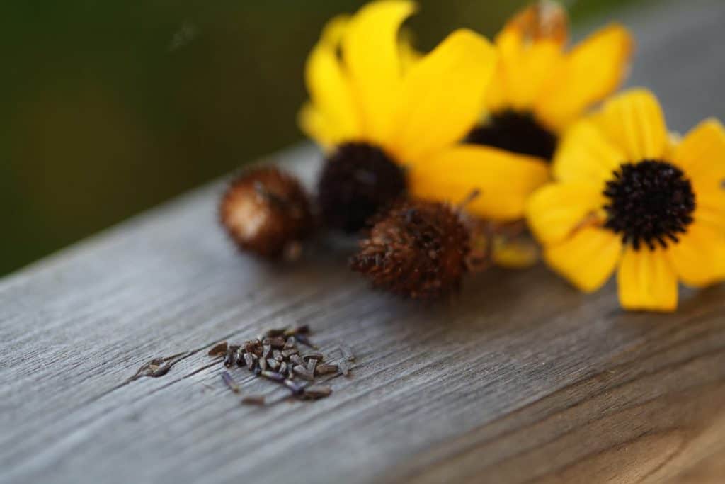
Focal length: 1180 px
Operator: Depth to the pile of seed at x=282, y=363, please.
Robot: Roughly 4.9 in
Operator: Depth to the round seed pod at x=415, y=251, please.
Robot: Roughly 5.2 in
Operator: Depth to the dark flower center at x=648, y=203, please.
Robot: Roughly 5.3 in
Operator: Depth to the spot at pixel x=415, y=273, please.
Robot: Roughly 5.2 in
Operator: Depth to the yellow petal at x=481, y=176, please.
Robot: Roughly 5.6 in
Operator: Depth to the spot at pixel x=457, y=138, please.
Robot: Roughly 5.6 in
